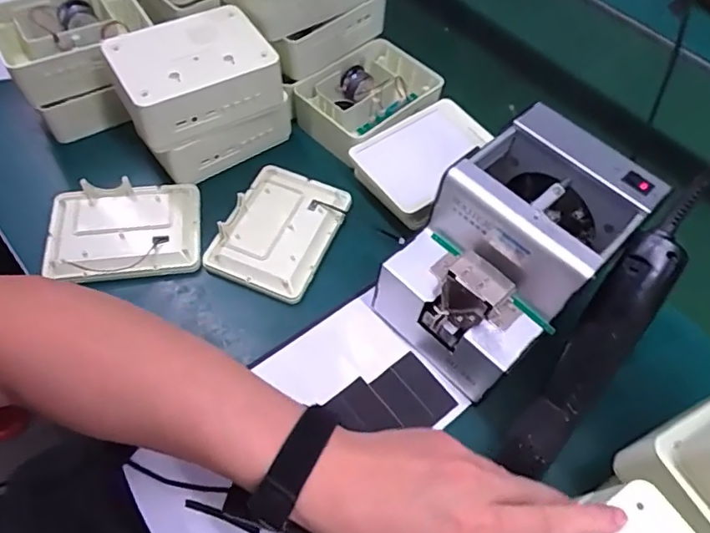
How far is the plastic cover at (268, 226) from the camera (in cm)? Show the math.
Endpoints: (300, 174), (250, 288)
Actual size ≈ 12.1 cm
Apparent size = √((300 − 250)² + (288 − 174)²) = 124 px
Focal length ≈ 520 px
Distance from the camera = focal length × actual size / apparent size = 520 × 12.1 / 124 = 50.7 cm
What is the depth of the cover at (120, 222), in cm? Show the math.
Endpoints: (48, 229), (200, 229)
Actual size ≈ 14.5 cm
Apparent size = 200 − 48 = 152 px
Distance from the camera = focal length × actual size / apparent size = 520 × 14.5 / 152 = 49.6 cm
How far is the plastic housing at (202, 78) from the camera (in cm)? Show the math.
Endpoints: (121, 101), (269, 44)
Actual size ≈ 15.3 cm
Apparent size = √((269 − 121)² + (101 − 44)²) = 159 px
Distance from the camera = focal length × actual size / apparent size = 520 × 15.3 / 159 = 50.0 cm
